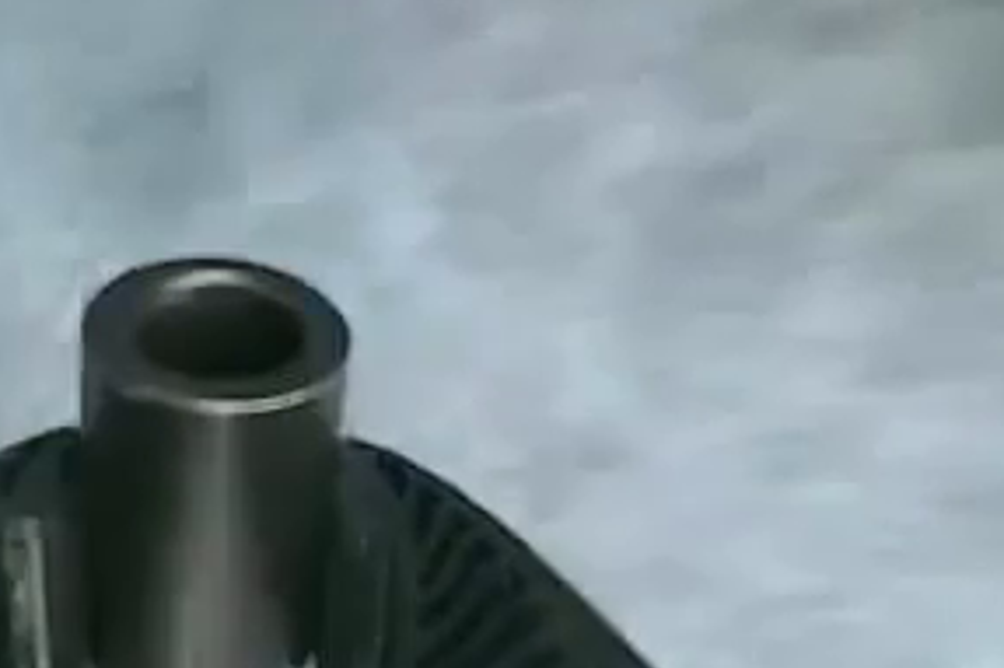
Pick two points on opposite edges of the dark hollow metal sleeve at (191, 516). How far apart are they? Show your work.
Physical size ≈ 1.8 cm
Edges: (79, 510), (330, 525)
Size in the image = √((330 - 79)² + (525 - 510)²) = 251 px
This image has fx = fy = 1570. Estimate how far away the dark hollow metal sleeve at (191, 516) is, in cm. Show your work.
Depth = focal length · physical size / size in the image = 1570 · 1.8 / 251 = 11.3 cm
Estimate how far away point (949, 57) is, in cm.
14.8
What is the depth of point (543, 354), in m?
0.159
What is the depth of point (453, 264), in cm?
15.5
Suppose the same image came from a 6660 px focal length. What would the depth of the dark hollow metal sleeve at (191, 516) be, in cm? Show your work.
Depth = focal length · physical size / size in the image = 6660 · 1.8 / 251 = 47.8 cm
